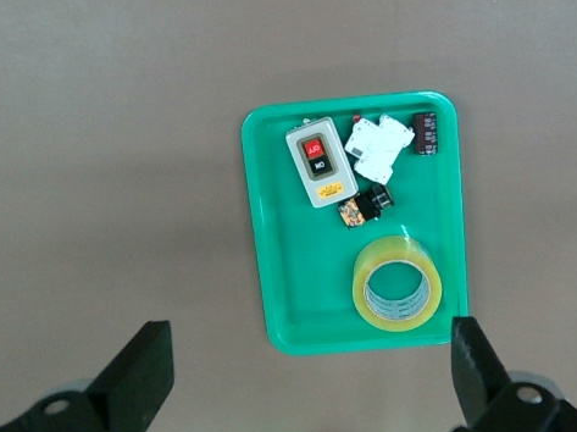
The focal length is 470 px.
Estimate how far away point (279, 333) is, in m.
0.62
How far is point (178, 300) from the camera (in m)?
0.65
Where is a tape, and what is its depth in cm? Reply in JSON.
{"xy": [395, 250], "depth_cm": 58.2}
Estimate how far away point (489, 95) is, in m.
0.59
